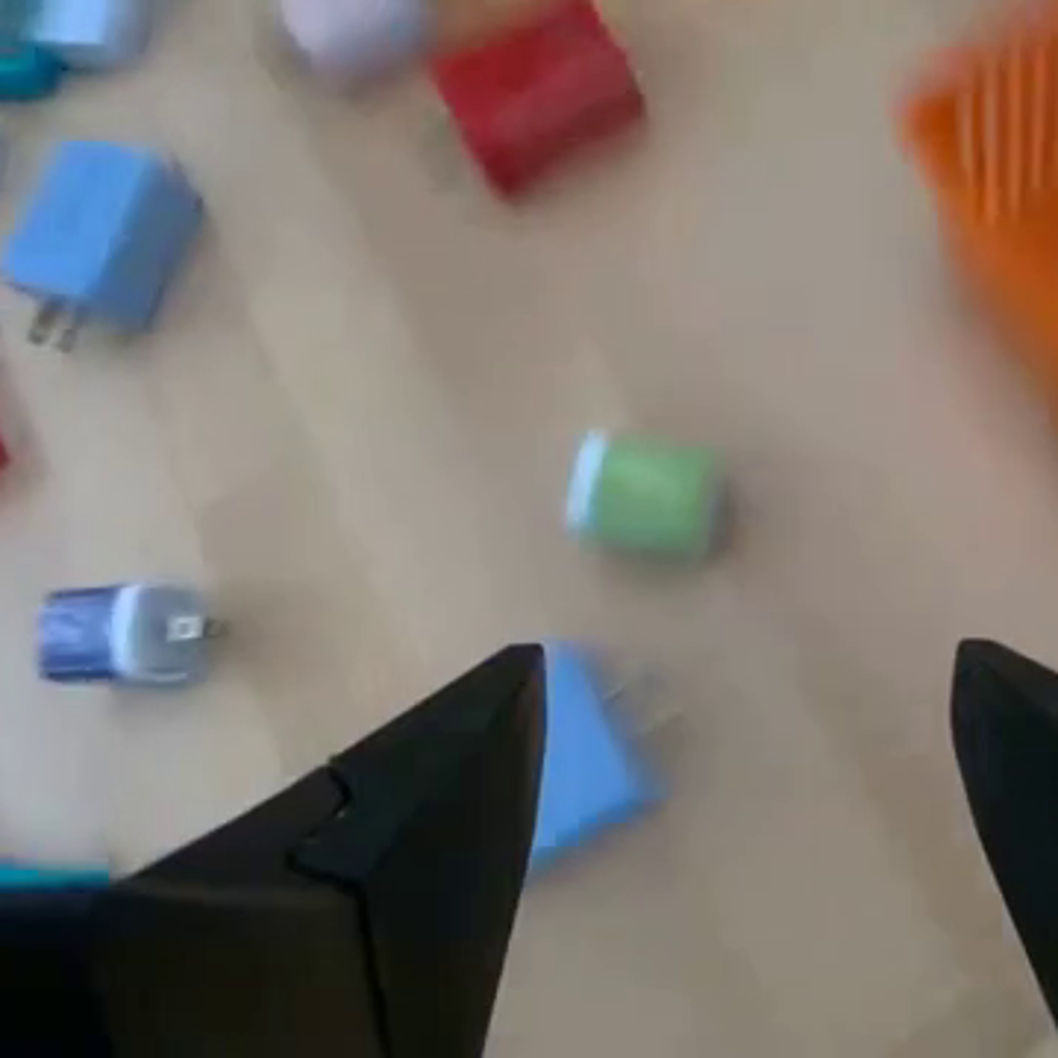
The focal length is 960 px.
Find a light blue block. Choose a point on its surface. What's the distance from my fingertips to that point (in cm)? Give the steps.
Where the fingertips would meet: at (762, 686), depth: about 10.9 cm
Light blue block: at (95, 251), depth: about 30.7 cm
Forward = object depth - fingertip depth = 30.7 - 10.9 = 19.8 cm
Right of the fingertips: about -19.7 cm
Down from the fingertips: about -10.7 cm
Distance = sqrt(forward^2 + right^2 + down^2) = sqrt(19.8^2 + (-19.7)^2 + (-10.7)^2) = 29.9 cm
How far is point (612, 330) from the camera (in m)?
0.282
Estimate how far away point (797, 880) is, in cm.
23.5
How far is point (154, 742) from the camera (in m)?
0.291
